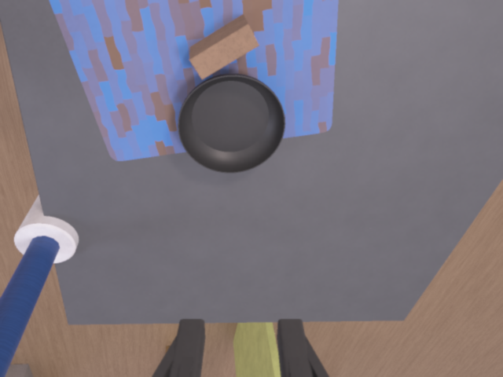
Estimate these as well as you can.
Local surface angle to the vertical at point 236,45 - 90 deg
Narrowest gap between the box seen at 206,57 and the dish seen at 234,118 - 0.4 inches
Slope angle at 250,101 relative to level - 0 deg
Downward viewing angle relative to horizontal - 53 deg
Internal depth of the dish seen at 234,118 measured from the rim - 1.2 inches
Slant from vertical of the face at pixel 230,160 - 38 deg
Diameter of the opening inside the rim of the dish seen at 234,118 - 5.5 inches
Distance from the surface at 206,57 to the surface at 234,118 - 4.6 inches
